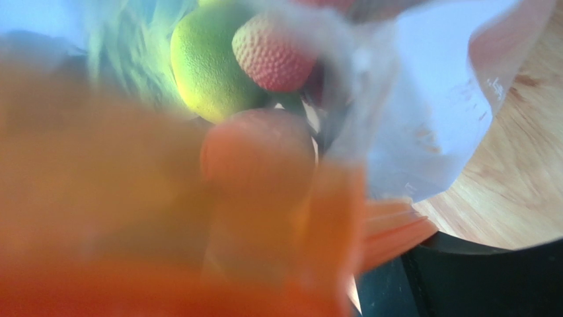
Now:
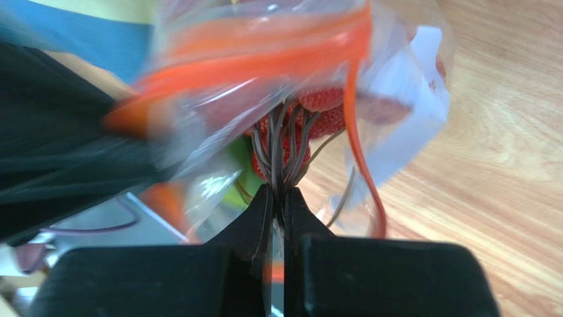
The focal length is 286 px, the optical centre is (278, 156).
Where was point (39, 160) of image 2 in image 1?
moved
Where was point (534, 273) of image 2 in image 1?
out of view
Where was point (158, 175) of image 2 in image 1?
moved
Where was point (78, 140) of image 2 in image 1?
moved
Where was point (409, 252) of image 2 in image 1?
on the gripper
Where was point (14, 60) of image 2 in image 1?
moved
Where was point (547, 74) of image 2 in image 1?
out of view
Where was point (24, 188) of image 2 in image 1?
moved
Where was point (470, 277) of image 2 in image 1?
on the gripper
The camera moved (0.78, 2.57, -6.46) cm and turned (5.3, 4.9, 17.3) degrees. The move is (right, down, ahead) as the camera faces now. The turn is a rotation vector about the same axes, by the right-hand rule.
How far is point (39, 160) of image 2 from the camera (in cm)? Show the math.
Same point in image 1: it moved, so can't triangulate
Estimated depth ≈ 6.2 cm
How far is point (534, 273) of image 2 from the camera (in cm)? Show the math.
Same point in image 1: out of view, so can't triangulate
Estimated depth ≈ 23.3 cm
